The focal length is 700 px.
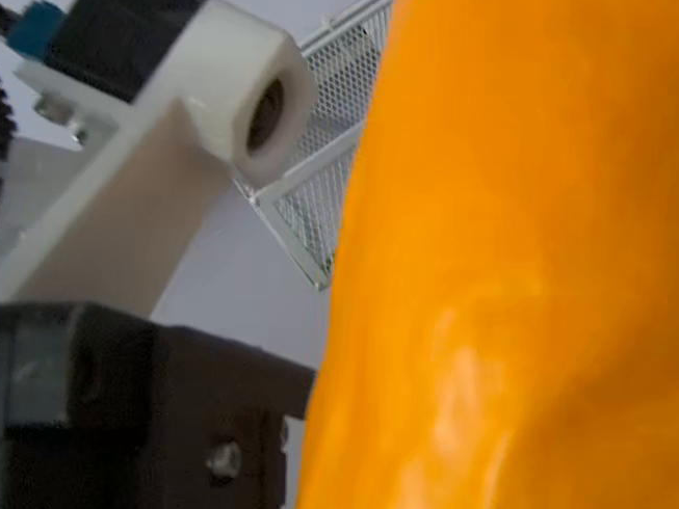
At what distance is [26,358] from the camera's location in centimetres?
12.8

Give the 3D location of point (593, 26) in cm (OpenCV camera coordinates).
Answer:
(1.9, -1.6, 5.1)

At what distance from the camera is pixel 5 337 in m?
0.131

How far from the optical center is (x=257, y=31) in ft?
0.537

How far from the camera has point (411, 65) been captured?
6.0cm

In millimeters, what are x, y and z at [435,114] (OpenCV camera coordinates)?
(8, -10, 57)

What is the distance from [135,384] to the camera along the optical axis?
14.0cm

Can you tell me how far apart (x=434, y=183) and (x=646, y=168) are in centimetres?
1.7

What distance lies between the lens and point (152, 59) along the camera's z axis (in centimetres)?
16.4

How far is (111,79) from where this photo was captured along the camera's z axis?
6.50 inches

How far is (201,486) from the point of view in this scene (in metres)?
0.141

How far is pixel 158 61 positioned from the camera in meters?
0.164

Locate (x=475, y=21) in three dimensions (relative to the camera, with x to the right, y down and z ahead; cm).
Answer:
(1.1, -1.7, 5.6)
